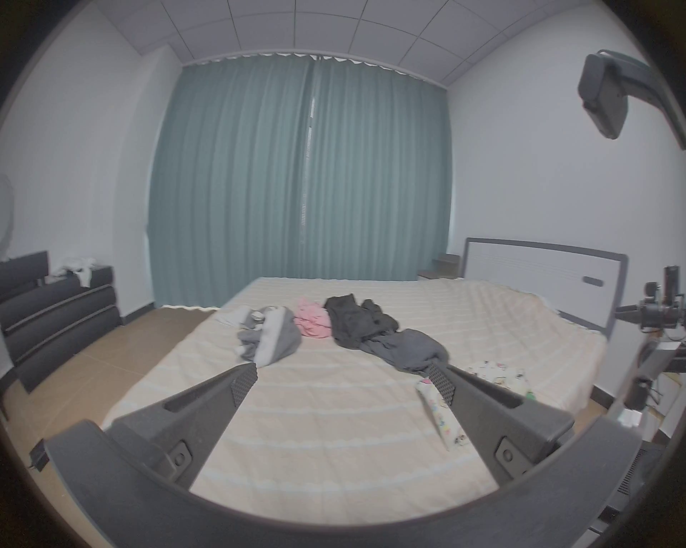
Question: Give the depth of the surface at (299,166) relative to the camera.
A) 155 cm
B) 270 cm
C) 89 cm
Answer: A

Question: How far does the camera sit from the surface at (359,341)?
A) 99 cm
B) 56 cm
Answer: B

Question: Which sits in front relative to the camera, the surface at (222,204) or the surface at (247,333)?
A) the surface at (222,204)
B) the surface at (247,333)
Answer: B

Question: how far away is the surface at (271,222) from the camera in this shot
A) 160 cm
B) 349 cm
Answer: A

